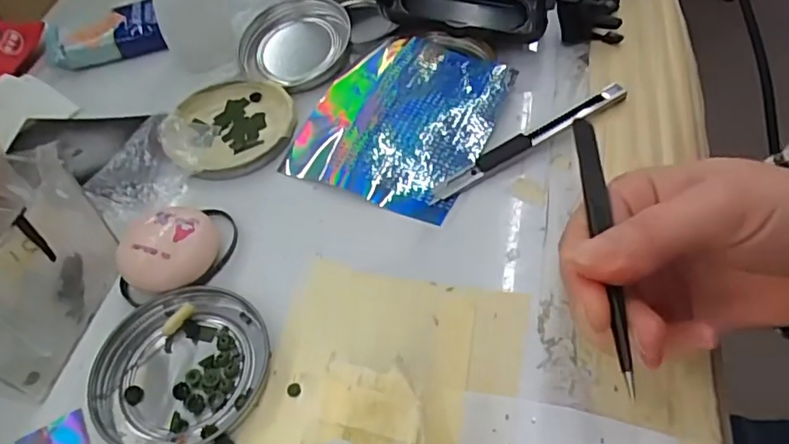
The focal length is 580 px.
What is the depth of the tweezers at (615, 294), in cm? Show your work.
Edges: (583, 118), (629, 396)
Real span parallel to the image plane ≈ 10.5 cm
Span in pixels = sqrt((629 - 583)^2 + (396 - 118)^2) = 282 px
Distance from the camera = focal length * real span / span in pixels = 580 * 10.5 / 282 = 21.6 cm
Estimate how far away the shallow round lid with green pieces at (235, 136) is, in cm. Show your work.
Edges: (159, 129), (294, 129)
Real span parallel to the image plane ≈ 8.4 cm
Span in pixels = 294 - 159 = 135 px
Distance from the camera = focal length * real span / span in pixels = 580 * 8.4 / 135 = 36.1 cm
